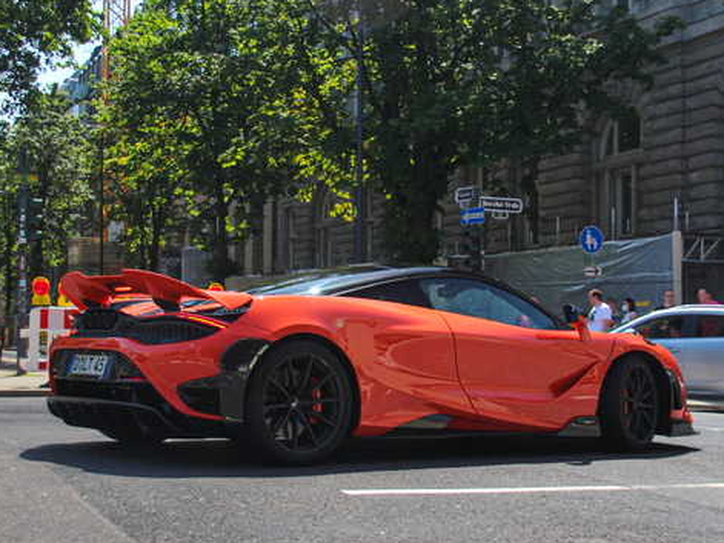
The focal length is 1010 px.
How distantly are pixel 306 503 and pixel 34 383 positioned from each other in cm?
1065

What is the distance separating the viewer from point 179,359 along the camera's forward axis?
18.2ft

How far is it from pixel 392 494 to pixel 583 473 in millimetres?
1500

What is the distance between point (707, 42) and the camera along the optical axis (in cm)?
2486

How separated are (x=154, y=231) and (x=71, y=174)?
749cm

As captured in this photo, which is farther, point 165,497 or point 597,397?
point 597,397

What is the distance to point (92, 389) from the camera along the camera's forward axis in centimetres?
590

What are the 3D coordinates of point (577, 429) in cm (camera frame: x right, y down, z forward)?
(146, 107, 686)

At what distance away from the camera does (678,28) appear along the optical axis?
24983 mm

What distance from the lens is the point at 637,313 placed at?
23374 millimetres

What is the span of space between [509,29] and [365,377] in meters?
18.8

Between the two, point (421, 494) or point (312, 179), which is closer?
point (421, 494)

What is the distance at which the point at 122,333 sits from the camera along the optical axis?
5840 millimetres

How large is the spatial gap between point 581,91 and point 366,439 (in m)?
19.1

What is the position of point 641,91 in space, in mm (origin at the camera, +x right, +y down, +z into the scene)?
(7426, -4775, 26832)

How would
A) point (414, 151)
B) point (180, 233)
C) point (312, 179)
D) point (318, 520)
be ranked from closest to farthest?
1. point (318, 520)
2. point (414, 151)
3. point (312, 179)
4. point (180, 233)

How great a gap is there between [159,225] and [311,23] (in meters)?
22.8

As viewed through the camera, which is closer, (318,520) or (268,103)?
(318,520)

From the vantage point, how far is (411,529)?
13.7 ft

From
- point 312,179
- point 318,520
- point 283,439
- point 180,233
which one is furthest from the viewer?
point 180,233

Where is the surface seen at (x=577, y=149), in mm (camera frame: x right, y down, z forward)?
(6201, -3500, 29131)

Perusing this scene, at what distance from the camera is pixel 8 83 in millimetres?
27249

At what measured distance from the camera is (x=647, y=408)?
7342 millimetres
